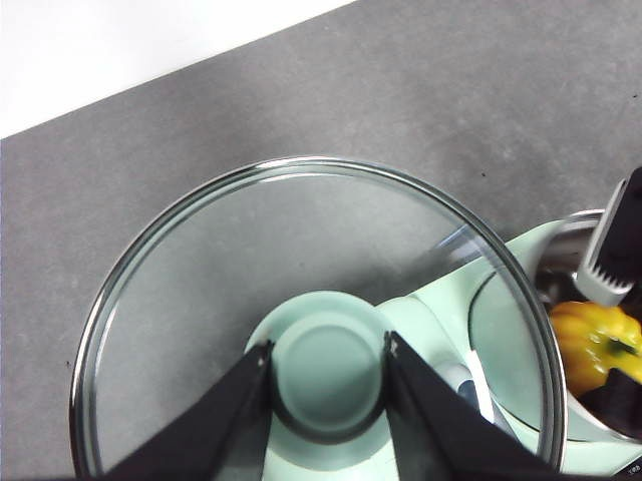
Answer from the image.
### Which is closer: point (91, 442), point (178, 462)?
Looks like point (178, 462).

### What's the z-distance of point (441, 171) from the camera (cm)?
50.3 cm, roughly.

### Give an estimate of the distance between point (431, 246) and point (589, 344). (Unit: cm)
I'd say 17.8 cm.

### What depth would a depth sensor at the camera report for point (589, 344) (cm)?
Roughly 29.8 cm.

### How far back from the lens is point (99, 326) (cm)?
Around 14.3 cm.

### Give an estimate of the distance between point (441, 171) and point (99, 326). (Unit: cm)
Looks like 42.3 cm.

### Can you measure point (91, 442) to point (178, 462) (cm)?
The distance is about 8.6 cm.

